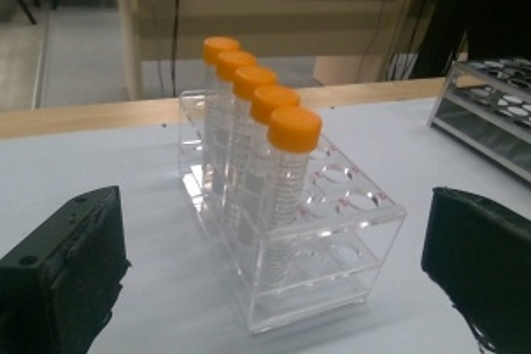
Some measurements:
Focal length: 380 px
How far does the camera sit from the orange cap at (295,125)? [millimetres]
146 millimetres
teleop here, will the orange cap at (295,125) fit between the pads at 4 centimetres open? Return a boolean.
true
